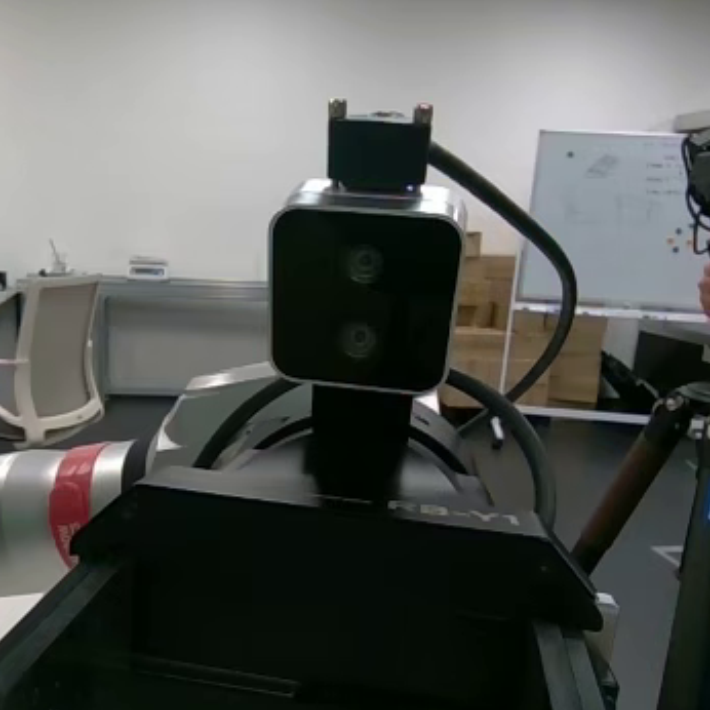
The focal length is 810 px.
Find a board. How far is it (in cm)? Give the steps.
Location: (624, 220)
Edge pixels: (616, 307), (621, 134)
Apparent span = √((621 - 616)² + (307 - 134)²) = 173 px
True span ≈ 88.0 cm
Depth = focal length × true span / apparent span = 810 × 88.0 / 173 = 412.0 cm
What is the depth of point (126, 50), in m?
4.368
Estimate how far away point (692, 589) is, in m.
0.898
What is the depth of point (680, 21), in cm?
470.1
